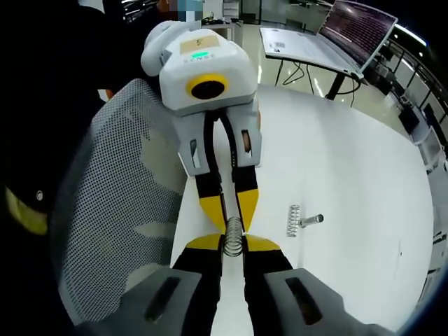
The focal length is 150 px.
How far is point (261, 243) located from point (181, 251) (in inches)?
6.56

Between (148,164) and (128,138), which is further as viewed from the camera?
(148,164)

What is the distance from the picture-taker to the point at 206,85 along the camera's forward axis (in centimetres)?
8.1

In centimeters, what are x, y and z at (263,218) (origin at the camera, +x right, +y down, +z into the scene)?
(5.4, 7.5, 22.2)

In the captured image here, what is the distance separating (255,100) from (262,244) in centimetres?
12.2

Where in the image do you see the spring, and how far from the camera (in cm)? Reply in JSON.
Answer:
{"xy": [232, 237], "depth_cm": 11.6}

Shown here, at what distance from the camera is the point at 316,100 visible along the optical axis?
0.35 m

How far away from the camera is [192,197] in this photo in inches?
9.48

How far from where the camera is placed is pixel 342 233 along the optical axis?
19.7cm

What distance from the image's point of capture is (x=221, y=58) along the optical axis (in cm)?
6.6

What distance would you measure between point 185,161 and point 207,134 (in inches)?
1.32

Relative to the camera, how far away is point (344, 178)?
9.60 inches

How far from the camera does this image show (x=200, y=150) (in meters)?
0.14

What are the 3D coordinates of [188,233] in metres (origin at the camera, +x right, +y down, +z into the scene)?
(-0.066, 0.100, 0.214)

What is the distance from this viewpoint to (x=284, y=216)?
0.726 feet

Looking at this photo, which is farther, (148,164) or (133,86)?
(148,164)

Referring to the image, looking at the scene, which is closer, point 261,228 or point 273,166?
point 261,228

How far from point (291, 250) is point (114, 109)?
33.4 centimetres
